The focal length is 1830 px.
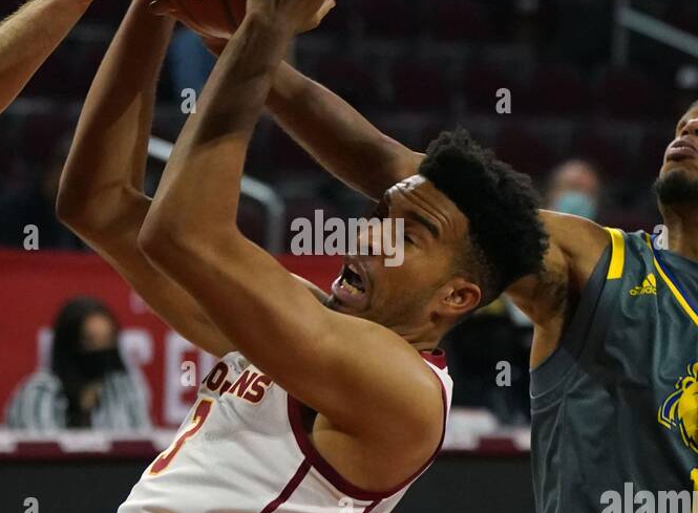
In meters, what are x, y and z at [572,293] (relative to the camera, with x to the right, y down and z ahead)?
(0.48, 0.08, 3.91)

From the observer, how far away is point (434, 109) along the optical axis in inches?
473

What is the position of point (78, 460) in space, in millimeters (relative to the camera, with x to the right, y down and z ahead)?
(-915, 688, 6156)

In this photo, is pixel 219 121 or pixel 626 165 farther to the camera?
pixel 626 165

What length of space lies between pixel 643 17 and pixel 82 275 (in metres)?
6.61

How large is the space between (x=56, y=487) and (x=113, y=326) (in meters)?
1.90

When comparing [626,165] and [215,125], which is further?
[626,165]

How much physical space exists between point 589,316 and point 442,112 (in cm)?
826

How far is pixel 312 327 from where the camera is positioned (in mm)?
3147

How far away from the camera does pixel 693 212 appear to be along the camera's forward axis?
13.2 feet

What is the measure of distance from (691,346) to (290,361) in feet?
3.53

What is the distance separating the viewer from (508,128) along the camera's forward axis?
11.7m

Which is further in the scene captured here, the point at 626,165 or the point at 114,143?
the point at 626,165

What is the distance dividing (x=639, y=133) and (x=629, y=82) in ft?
2.49

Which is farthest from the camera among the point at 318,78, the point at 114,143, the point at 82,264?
the point at 318,78

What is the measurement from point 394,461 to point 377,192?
0.93m

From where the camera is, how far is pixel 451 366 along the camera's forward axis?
881 centimetres

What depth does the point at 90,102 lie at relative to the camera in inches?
149

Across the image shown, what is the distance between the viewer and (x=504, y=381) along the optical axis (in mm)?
8242

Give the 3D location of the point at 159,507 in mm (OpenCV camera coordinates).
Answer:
(-340, 449, 3260)

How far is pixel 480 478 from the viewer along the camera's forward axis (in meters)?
6.63

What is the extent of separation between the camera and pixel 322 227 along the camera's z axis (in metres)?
9.51

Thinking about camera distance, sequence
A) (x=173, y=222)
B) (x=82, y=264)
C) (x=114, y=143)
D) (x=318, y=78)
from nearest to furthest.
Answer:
(x=173, y=222) < (x=114, y=143) < (x=82, y=264) < (x=318, y=78)
